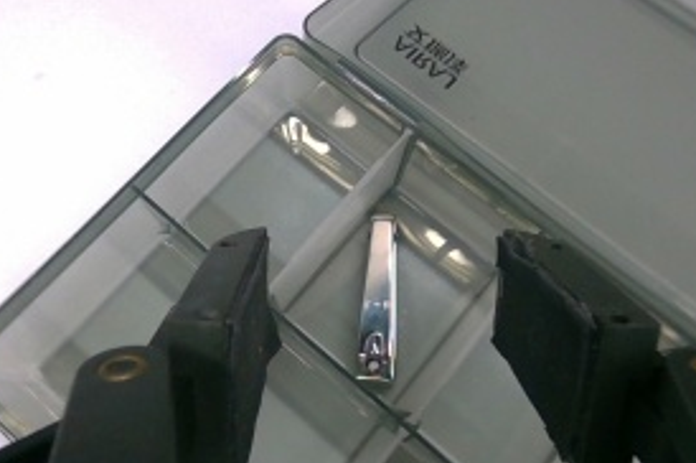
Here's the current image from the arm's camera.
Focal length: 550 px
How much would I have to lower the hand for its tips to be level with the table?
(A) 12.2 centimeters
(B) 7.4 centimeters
(B)
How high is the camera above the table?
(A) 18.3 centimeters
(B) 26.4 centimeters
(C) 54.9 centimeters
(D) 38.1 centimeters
(A)
